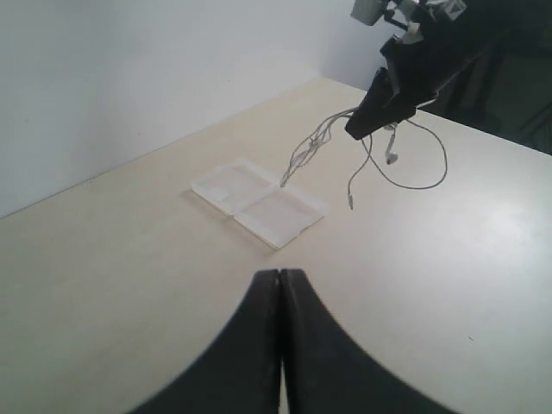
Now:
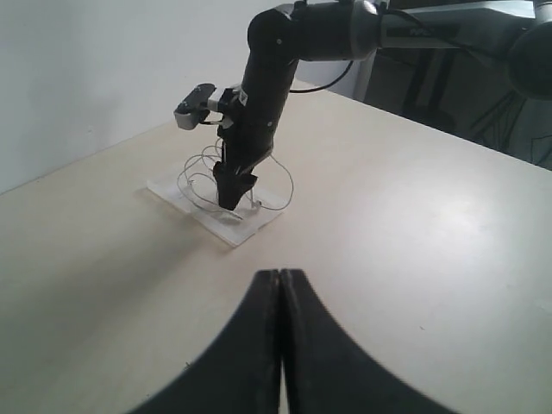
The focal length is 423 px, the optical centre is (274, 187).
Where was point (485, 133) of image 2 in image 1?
[534, 135]
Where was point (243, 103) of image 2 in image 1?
moved
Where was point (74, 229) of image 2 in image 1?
[124, 229]
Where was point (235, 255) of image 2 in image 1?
[277, 258]
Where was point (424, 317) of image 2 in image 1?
[473, 327]
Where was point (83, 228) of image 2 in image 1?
[132, 227]
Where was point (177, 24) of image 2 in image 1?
[222, 29]
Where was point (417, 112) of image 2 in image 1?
[461, 114]
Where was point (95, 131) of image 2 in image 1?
[143, 134]
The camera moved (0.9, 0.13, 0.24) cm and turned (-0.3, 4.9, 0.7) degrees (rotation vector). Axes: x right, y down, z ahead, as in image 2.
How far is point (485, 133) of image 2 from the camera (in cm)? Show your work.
In image 1: (534, 135)
Lens distortion: small
Corrected for the turn = (534, 135) rotated by (0.3, -4.9, -0.7) degrees = (486, 132)
Parallax in x = 486 - 485 = 1 px, too small to triangulate
Depth by eye: about 241.8 cm
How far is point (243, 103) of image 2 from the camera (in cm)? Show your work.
In image 1: it moved, so can't triangulate
Depth by eye: about 50.2 cm
